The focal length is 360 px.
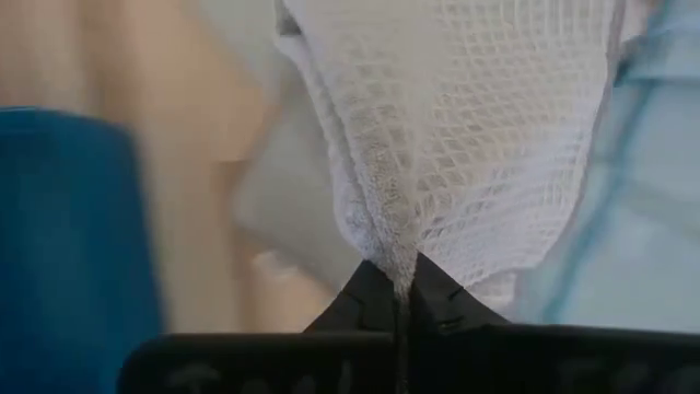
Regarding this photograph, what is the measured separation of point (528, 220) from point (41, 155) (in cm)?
30.7

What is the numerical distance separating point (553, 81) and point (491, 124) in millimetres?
52

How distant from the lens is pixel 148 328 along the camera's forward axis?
0.251 meters

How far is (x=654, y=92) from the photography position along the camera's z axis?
8.09 inches

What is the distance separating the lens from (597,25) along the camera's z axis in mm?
192

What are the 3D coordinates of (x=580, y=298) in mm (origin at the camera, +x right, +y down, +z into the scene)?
(149, 65, 231)

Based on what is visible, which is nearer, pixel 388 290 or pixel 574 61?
pixel 388 290

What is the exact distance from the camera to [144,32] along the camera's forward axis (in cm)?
23.2

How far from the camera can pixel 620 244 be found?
0.223m

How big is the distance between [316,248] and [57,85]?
21.4 centimetres

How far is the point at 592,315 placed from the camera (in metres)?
0.232

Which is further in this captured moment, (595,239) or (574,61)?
(595,239)

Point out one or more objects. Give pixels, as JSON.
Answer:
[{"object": "grey towel", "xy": [459, 120]}]

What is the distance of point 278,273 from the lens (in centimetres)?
25.6

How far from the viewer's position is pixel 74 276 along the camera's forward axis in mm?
252

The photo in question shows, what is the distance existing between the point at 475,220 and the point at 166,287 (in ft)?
0.767

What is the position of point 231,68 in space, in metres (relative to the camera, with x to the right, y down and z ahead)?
(-0.079, -0.085, 0.231)

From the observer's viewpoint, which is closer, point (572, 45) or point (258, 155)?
point (572, 45)
